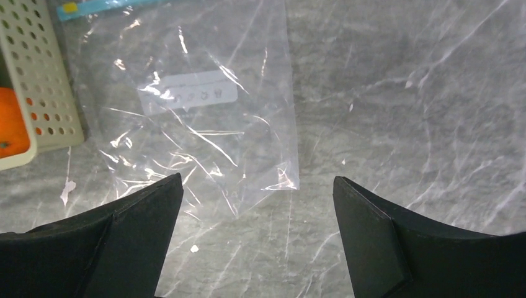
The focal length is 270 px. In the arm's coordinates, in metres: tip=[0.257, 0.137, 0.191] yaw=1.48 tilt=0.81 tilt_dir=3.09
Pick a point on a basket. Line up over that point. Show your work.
Basket: at (35, 76)
Where the gripper would land: (269, 154)
Offset right in the image ≈ -0.240 m
Offset up in the image ≈ 0.085 m
Image right, in the arm's axes = (cos(yaw), sin(yaw)) = (cos(1.48), sin(1.48)) = (0.091, 0.996)
Image up, in the arm's axes = (-sin(yaw), cos(yaw)) = (-0.996, 0.091)
Move = offset right * image right + offset up * image up = -0.240 * (0.091, 0.996) + 0.085 * (-0.996, 0.091) = (-0.106, -0.231) m
Target = tip + move = (0.257, 0.137) + (-0.106, -0.231) = (0.151, -0.094) m
Distance to move = sqrt((-0.106)^2 + (-0.231)^2) = 0.254 m
Lined up before the move (within 0.02 m)? 0.254 >= 0.02, so no
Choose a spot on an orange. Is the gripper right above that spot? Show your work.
Orange: at (13, 133)
Where the gripper would land: (269, 154)
Offset right in the image ≈ -0.260 m
Offset up in the image ≈ 0.025 m
Image right, in the arm's axes = (cos(yaw), sin(yaw)) = (cos(1.48), sin(1.48)) = (0.091, 0.996)
Image up, in the arm's axes = (-sin(yaw), cos(yaw)) = (-0.996, 0.091)
Move = offset right * image right + offset up * image up = -0.260 * (0.091, 0.996) + 0.025 * (-0.996, 0.091) = (-0.049, -0.257) m
Target = tip + move = (0.257, 0.137) + (-0.049, -0.257) = (0.208, -0.120) m
Distance to move = sqrt((-0.049)^2 + (-0.257)^2) = 0.262 m
Lined up (within 0.02 m)? 0.262 >= 0.02, so no
